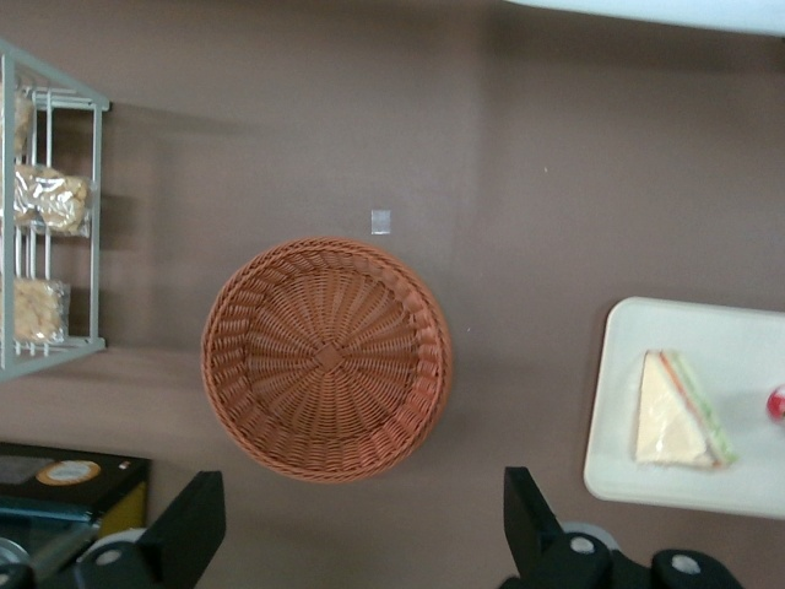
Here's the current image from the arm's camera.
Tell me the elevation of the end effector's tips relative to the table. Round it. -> The drop is 45 cm.
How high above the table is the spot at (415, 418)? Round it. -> It's 5 cm up.
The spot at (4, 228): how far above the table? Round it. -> It's 17 cm up.
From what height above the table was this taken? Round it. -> It's 61 cm up.
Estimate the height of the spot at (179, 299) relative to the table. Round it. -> It's 0 cm up.
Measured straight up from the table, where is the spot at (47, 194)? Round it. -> It's 10 cm up.
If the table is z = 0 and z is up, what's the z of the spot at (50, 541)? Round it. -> It's 14 cm up.
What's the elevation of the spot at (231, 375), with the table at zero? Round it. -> It's 3 cm up.
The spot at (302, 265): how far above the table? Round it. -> It's 3 cm up.
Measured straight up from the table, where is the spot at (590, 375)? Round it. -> Its height is 0 cm.
